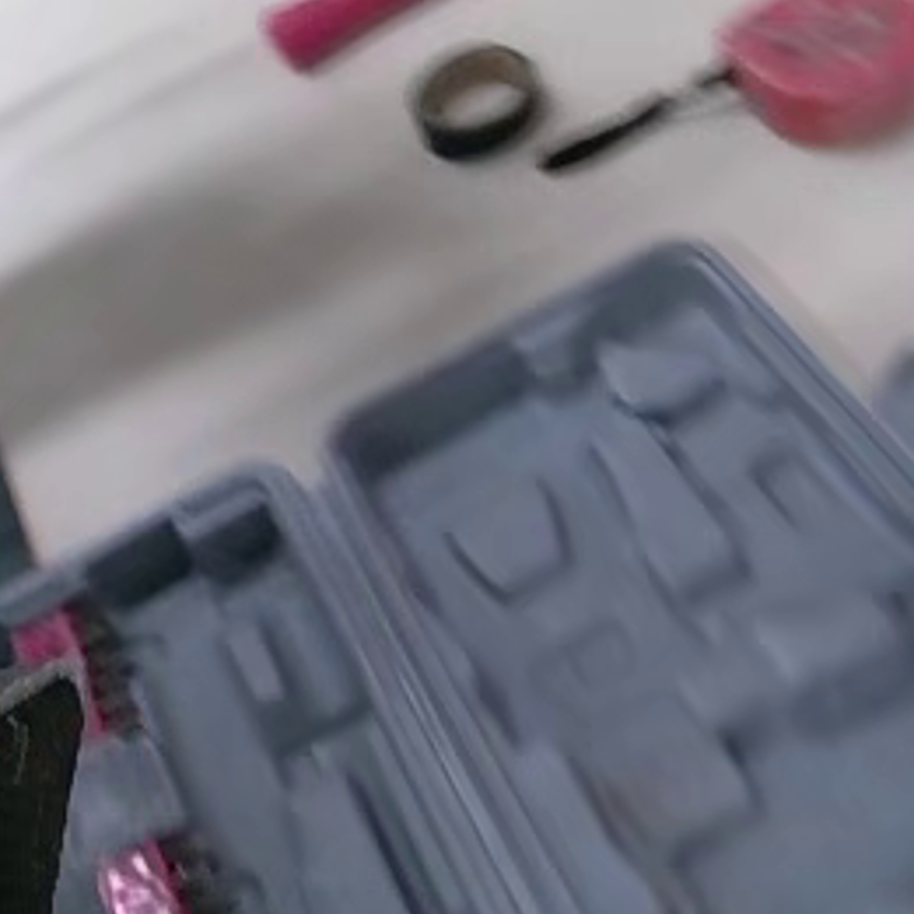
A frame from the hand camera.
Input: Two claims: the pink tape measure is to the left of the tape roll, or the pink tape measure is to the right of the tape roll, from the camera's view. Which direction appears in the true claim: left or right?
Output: right
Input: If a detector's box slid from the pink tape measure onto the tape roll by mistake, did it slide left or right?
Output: left
